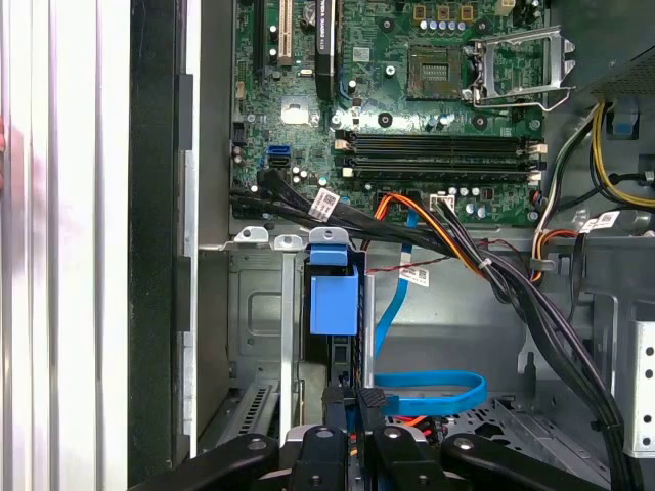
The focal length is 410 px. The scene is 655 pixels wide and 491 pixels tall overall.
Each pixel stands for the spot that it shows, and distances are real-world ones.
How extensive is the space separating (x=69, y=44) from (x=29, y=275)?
0.200 m

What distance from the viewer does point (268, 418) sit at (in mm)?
263

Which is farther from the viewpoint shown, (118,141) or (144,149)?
(118,141)

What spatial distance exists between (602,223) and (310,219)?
0.591ft

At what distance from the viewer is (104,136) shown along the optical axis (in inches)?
13.44

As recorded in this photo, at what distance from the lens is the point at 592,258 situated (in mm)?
259

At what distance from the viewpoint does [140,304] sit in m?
0.165

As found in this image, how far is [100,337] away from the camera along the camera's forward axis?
344mm

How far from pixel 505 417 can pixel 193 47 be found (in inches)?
12.50

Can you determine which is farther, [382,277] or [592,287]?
[382,277]

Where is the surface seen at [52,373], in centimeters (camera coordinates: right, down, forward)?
(-23.5, 10.5, 34.5)

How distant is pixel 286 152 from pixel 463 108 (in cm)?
14.4

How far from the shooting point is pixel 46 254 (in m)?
0.343

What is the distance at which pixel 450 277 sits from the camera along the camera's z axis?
0.341 m

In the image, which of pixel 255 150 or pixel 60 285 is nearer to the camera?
pixel 255 150

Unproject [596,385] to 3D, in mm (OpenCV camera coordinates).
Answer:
(145, 72, 214)

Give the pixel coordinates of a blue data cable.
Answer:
(435,407)

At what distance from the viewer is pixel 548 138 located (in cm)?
32.9
